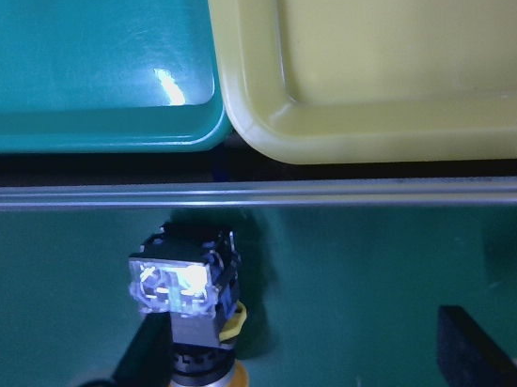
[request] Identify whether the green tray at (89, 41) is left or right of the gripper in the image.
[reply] left
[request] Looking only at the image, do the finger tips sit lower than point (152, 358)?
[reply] no
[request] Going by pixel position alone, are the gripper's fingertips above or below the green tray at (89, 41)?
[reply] below
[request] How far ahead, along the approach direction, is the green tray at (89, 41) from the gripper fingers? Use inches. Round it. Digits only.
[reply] 4
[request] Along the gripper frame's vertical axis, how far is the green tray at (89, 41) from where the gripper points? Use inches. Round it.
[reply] up by 5
